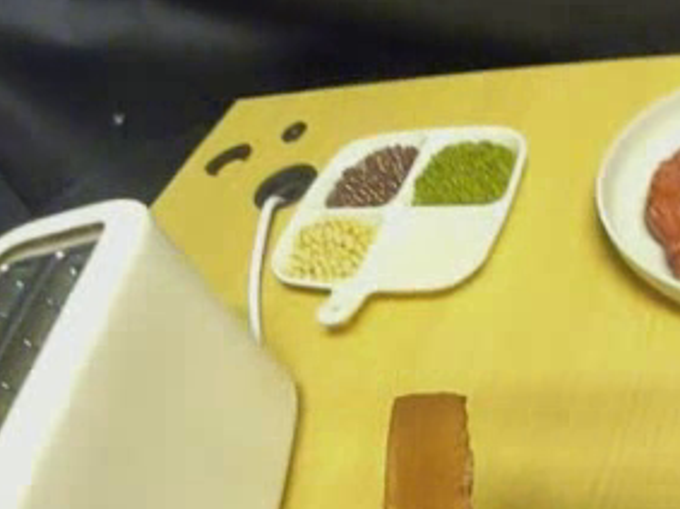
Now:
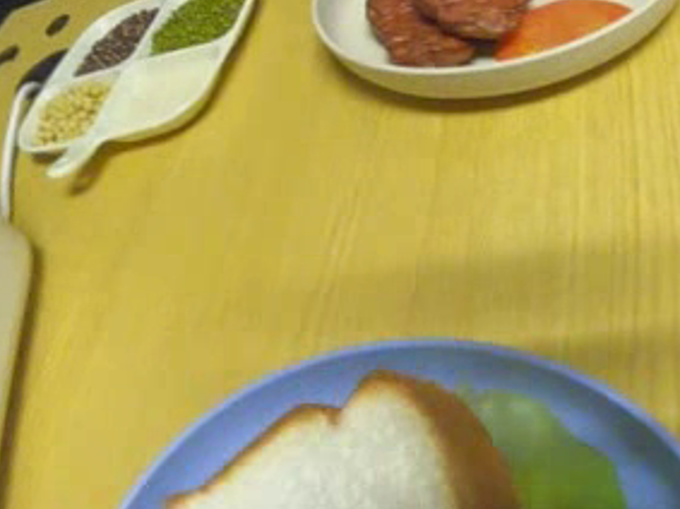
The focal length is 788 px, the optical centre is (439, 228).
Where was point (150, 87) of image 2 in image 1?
[419, 242]
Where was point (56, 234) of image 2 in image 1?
[316, 373]
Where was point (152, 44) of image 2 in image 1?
[416, 191]
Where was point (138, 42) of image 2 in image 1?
[398, 183]
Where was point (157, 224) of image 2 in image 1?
[427, 383]
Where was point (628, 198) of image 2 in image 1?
out of view
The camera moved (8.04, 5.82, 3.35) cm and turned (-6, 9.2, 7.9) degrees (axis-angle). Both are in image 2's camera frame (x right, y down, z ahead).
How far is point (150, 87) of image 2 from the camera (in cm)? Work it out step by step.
Same point in image 1: (419, 242)
Lens distortion: too large to triangulate
Depth ≈ 44.6 cm
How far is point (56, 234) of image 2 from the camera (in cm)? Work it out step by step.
Same point in image 1: (316, 373)
Lens distortion: too large to triangulate
Depth ≈ 40.7 cm
